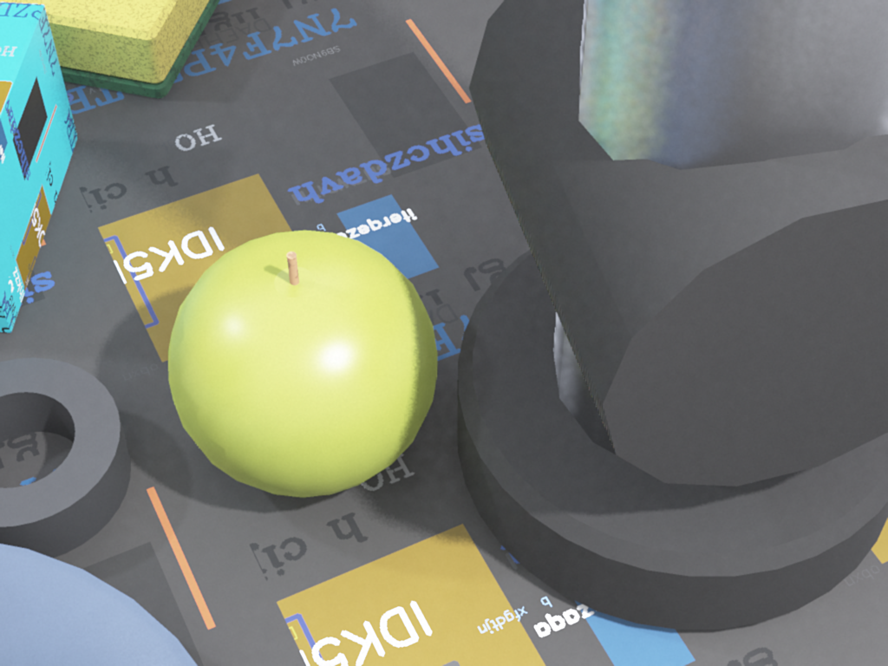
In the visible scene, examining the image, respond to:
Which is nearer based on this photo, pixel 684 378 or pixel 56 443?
pixel 684 378

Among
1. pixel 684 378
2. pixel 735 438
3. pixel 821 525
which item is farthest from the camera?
pixel 821 525

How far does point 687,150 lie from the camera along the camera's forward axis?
1.026 feet

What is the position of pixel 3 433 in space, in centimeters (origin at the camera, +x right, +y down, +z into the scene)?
(-12.6, 2.9, 44.5)

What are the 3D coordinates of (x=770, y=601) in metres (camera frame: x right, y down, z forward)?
(0.083, 0.069, 0.398)

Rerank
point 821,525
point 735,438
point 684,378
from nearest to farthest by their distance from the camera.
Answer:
1. point 684,378
2. point 735,438
3. point 821,525

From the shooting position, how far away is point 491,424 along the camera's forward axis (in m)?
0.408

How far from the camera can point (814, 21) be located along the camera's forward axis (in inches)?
11.12

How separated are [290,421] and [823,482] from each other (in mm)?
136

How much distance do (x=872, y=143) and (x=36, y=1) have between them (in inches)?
12.56

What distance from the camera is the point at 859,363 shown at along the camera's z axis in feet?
1.129

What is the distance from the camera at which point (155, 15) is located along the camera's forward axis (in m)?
0.523

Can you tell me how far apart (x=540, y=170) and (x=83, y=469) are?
15.4cm

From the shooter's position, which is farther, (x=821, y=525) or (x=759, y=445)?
(x=821, y=525)

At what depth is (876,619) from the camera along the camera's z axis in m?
0.411

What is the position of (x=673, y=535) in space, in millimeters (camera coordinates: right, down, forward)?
(57, 50, 387)

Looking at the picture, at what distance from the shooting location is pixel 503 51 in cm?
36.8

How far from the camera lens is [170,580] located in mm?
419

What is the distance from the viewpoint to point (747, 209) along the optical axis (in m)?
0.305

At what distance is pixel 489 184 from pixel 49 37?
0.483 feet

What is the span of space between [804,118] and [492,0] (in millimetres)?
287

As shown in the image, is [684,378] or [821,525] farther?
[821,525]

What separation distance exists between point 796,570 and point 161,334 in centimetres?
20.1
